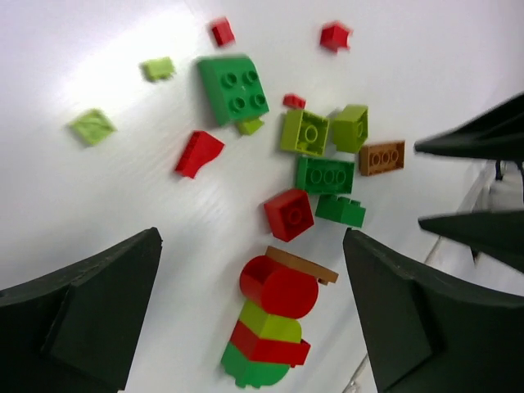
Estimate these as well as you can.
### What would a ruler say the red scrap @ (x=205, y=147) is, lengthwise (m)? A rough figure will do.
0.03

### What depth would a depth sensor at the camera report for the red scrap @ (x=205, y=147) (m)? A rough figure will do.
0.21

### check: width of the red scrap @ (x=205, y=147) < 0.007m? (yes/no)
no

